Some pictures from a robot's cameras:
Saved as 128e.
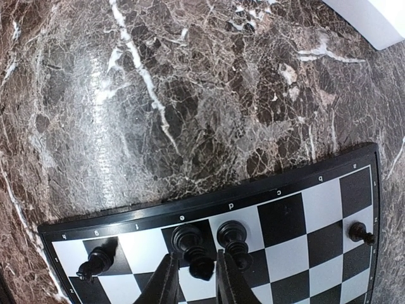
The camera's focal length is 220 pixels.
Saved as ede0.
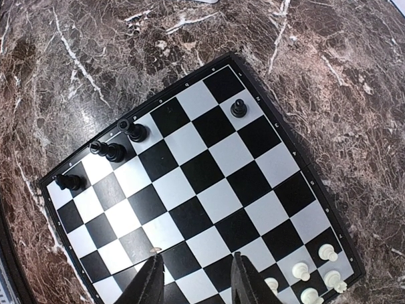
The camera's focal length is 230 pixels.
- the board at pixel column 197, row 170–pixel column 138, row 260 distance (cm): 11
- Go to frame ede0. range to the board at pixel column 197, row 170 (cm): 21
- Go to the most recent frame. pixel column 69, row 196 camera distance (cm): 23
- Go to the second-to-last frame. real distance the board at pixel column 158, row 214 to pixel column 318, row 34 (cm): 18
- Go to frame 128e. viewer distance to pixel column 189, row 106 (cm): 15
